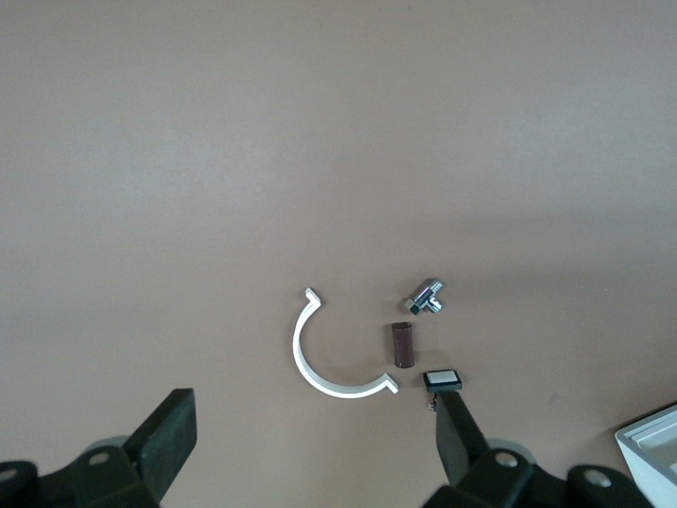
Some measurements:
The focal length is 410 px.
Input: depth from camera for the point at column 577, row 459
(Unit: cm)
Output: The depth is 64.5 centimetres.
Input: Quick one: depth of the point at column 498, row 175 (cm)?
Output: Depth: 57.2 centimetres.
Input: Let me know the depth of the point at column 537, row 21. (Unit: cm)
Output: About 53.9 centimetres from the camera.
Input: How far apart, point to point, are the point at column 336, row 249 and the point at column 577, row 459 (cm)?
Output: Just about 50.9 centimetres.
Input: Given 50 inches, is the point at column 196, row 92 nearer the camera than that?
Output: yes
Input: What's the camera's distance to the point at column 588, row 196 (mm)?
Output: It's roughly 577 millimetres from the lens.
